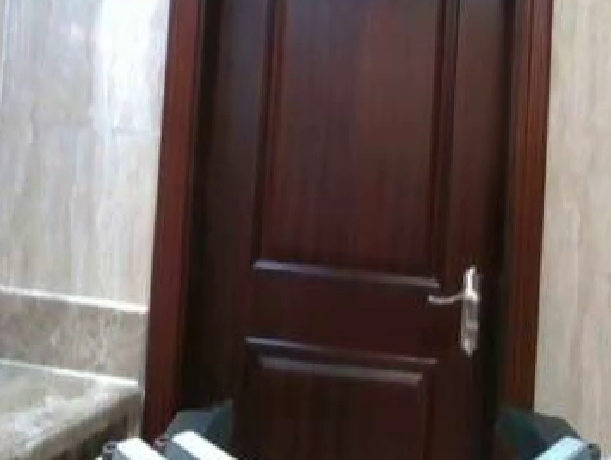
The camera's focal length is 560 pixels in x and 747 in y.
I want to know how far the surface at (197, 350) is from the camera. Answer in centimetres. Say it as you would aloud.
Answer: One hundred thirty-two centimetres.
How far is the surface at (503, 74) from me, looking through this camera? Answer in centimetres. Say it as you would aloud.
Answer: One hundred twenty-eight centimetres.
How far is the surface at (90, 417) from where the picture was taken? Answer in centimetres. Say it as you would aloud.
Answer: Ninety-nine centimetres.
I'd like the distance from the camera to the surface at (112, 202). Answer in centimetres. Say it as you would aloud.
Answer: One hundred twenty-seven centimetres.
